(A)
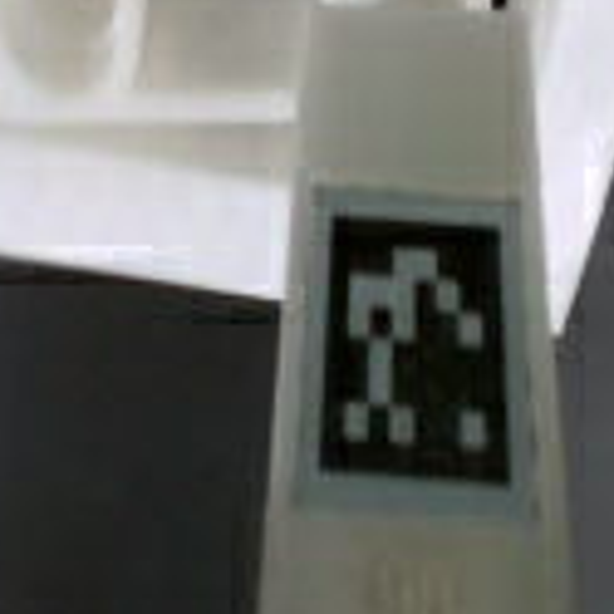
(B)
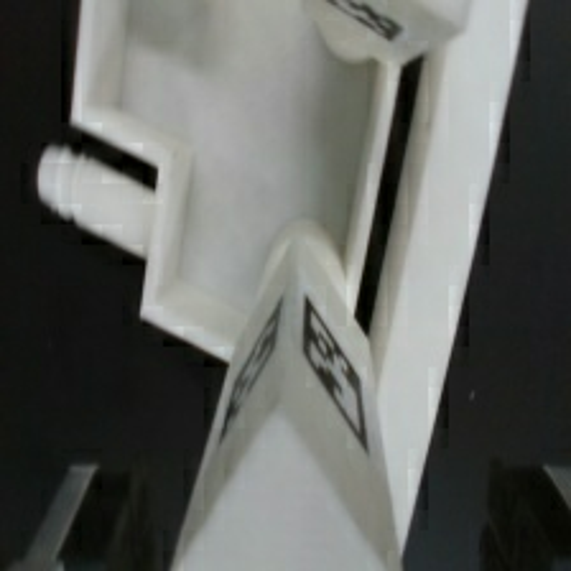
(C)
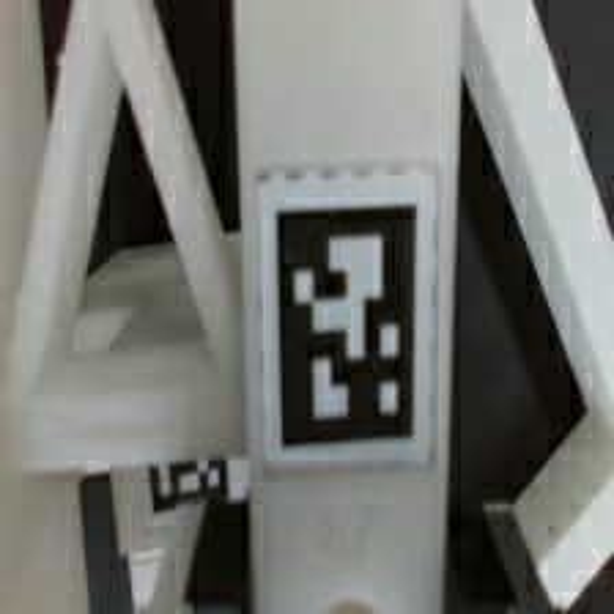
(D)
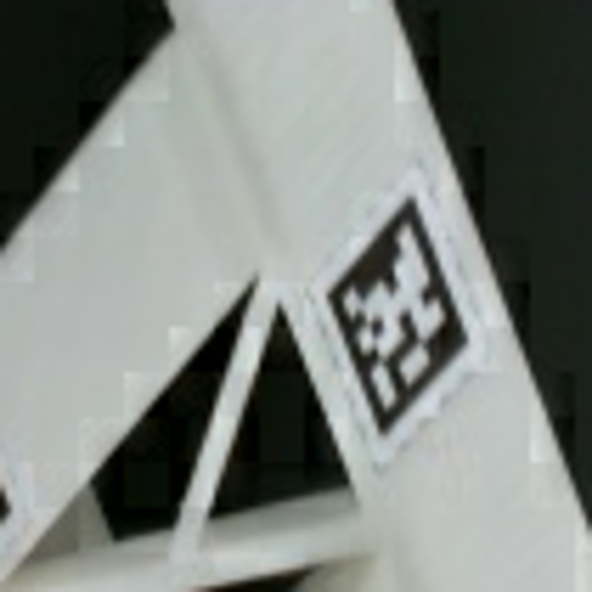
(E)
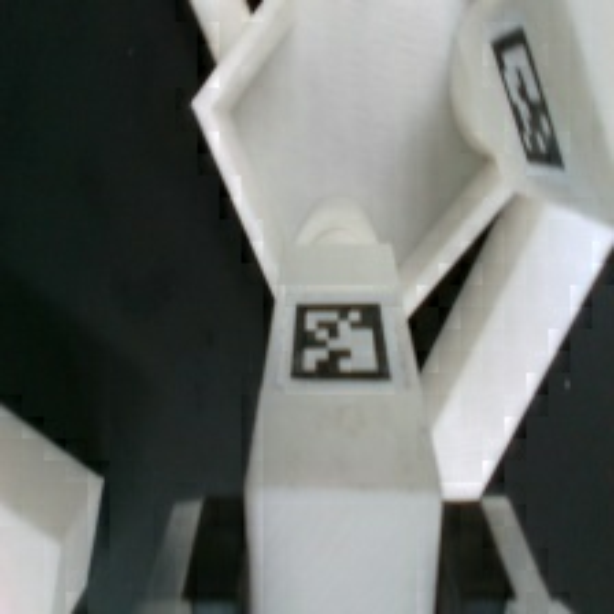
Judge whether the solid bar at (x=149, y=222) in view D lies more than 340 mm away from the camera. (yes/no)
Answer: No
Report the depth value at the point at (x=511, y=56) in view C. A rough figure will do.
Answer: Depth: 177 mm.
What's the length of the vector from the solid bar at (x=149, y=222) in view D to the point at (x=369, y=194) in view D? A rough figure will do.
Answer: It comes to 43 mm.
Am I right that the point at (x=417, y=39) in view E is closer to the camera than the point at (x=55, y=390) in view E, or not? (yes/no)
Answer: Yes
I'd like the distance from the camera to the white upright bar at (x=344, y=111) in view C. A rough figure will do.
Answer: Its depth is about 67 mm.
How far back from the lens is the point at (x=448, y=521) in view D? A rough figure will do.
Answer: Depth: 178 mm.
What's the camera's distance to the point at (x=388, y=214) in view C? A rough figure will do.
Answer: Around 68 mm.
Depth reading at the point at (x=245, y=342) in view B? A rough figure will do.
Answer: Looks like 117 mm.
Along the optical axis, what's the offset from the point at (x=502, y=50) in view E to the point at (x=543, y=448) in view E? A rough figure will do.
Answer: by 62 mm
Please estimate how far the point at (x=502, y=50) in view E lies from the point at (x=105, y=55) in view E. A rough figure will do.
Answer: roughly 135 mm
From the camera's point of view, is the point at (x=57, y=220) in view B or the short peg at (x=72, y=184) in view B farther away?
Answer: That would be the point at (x=57, y=220) in view B.
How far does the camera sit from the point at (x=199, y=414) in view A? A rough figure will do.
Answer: Maybe 247 mm.
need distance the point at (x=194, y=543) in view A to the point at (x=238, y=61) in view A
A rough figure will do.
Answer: Estimated: 129 mm.
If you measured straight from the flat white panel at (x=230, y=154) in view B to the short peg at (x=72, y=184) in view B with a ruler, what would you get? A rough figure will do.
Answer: The distance is about 57 mm.
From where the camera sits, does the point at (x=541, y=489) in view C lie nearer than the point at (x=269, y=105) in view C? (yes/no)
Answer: No
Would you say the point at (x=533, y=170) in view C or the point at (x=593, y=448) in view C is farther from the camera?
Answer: It's the point at (x=593, y=448) in view C.
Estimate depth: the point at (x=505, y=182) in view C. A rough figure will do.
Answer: 206 mm.
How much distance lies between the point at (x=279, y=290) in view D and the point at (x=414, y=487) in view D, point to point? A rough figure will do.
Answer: My estimate is 35 mm.
